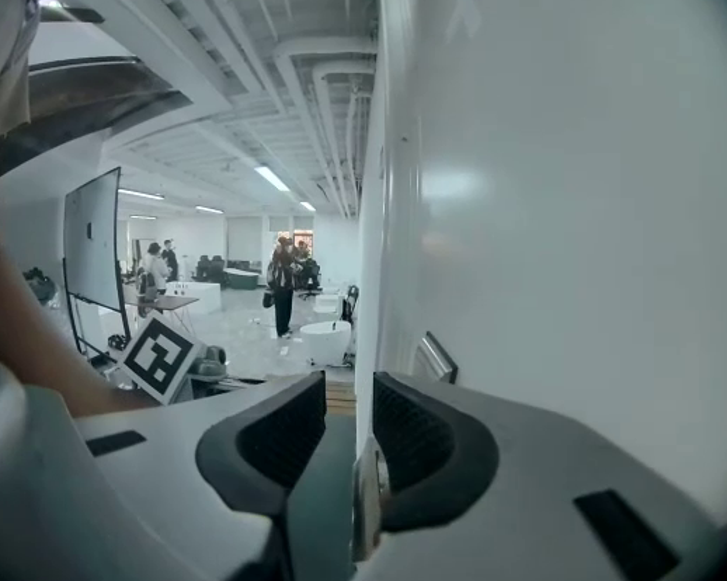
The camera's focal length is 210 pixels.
Check whether the distance from the camera to the spot at pixel <188, 240> exceeds 700 centimetres. Format: JSON
Answer: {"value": false}
depth of the spot at pixel <483, 386>
Report lengths in centimetres. Format: JSON
Answer: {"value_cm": 11.7}
Depth estimate for the spot at pixel <455, 128>, please. Report lengths in centimetres. Format: JSON
Answer: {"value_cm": 13.9}
How much depth separates the spot at pixel <411, 166> from the spot at pixel <309, 97>? Report lengths in centimetres. Format: JSON
Answer: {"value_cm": 80.5}
depth of the spot at pixel <483, 354>
Report lengths in centimetres. Format: JSON
Answer: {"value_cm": 12.2}
